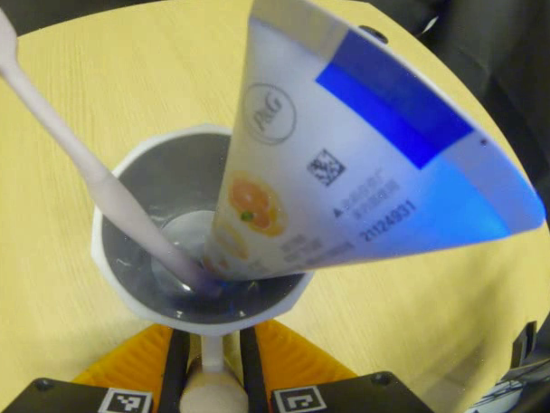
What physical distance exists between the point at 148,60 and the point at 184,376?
28.9cm

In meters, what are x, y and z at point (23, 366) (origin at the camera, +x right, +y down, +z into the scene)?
(-0.164, 0.140, 0.115)

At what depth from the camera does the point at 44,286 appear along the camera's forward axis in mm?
143

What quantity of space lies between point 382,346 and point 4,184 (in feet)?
1.082

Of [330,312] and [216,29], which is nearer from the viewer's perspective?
[330,312]

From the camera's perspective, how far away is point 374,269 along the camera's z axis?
0.686 ft

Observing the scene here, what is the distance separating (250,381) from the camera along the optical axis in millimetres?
82

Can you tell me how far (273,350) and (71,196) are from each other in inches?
6.91

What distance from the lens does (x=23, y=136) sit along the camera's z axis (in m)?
0.165

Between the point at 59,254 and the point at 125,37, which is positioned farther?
the point at 125,37

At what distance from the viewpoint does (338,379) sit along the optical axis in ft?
0.273

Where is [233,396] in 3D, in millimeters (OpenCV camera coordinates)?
(-8, 69, 74)

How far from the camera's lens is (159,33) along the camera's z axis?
245 mm

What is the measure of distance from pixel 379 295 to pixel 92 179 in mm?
207

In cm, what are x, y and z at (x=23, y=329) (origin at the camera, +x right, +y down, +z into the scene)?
(-16.5, 10.6, 12.7)

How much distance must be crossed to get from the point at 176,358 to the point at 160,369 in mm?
11

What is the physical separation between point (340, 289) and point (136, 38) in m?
0.333

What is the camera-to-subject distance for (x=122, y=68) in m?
0.217

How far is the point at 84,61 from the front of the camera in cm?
20.7

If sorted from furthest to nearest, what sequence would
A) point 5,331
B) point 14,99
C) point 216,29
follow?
point 216,29, point 14,99, point 5,331

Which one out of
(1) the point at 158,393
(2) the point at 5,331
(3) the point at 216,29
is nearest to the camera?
(1) the point at 158,393

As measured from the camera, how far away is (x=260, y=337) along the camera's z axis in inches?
4.52
